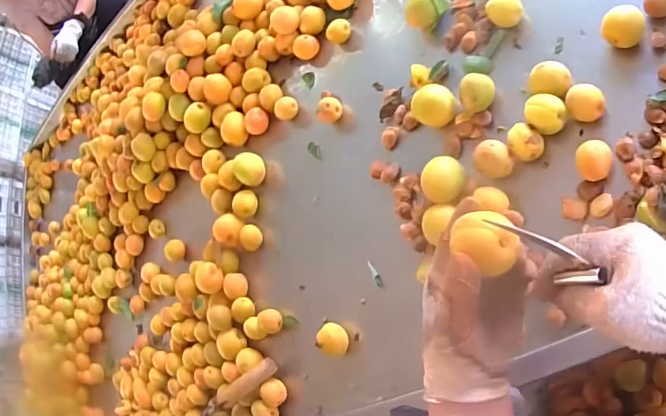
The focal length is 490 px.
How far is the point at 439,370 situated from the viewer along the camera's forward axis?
0.32 metres

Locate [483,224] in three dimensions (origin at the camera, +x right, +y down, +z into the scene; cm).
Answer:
(9.4, 1.1, 29.6)

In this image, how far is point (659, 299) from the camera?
0.756 ft

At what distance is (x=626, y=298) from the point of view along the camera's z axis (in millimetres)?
243

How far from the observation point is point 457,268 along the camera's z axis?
30.3 centimetres

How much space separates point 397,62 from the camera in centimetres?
60.8

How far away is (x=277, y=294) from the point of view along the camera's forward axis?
66.6 centimetres

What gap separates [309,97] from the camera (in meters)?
0.69

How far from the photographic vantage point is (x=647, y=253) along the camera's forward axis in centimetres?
24.9

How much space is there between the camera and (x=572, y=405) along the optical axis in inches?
21.53
